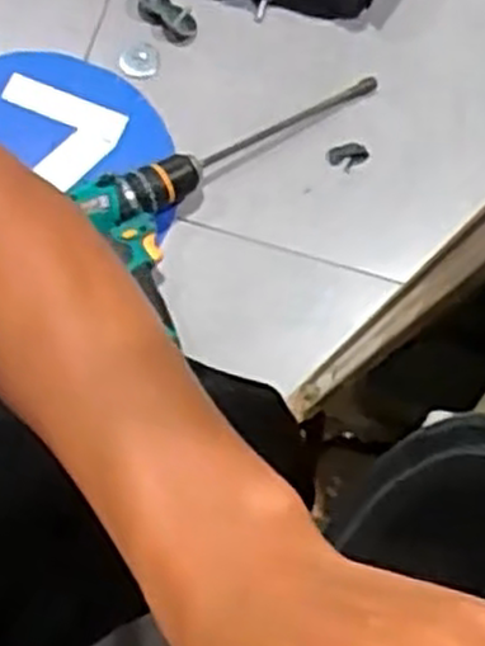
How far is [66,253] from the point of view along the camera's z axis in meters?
0.340

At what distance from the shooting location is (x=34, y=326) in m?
0.324

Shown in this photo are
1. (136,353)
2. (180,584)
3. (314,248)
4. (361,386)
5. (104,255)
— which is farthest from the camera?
(314,248)

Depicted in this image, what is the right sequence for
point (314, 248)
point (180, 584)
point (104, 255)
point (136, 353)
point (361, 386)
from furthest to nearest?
point (314, 248)
point (361, 386)
point (104, 255)
point (136, 353)
point (180, 584)

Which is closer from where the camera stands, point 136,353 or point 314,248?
point 136,353

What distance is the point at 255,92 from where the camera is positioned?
3.213ft

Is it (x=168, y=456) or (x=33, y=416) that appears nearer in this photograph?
(x=168, y=456)

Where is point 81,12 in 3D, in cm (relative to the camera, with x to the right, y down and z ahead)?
(-17.1, -33.3, 96.8)

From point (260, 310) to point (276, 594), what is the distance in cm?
71.4

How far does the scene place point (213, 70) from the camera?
98.0 centimetres

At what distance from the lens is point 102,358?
12.03 inches

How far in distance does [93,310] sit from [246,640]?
133 millimetres

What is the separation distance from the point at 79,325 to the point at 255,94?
0.707m

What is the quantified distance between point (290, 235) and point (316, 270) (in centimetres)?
4.4

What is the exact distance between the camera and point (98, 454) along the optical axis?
0.295 m

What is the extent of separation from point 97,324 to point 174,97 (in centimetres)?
69.6

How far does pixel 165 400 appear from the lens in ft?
0.971

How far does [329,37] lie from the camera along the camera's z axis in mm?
1002

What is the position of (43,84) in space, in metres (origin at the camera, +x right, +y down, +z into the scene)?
(-0.206, -0.249, 0.944)

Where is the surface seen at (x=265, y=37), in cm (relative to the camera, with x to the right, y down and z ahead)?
(2.5, -30.7, 99.7)

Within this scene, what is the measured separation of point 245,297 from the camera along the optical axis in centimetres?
94.7

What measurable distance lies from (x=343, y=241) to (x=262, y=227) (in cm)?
8.1

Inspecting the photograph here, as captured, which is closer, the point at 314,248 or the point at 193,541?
the point at 193,541
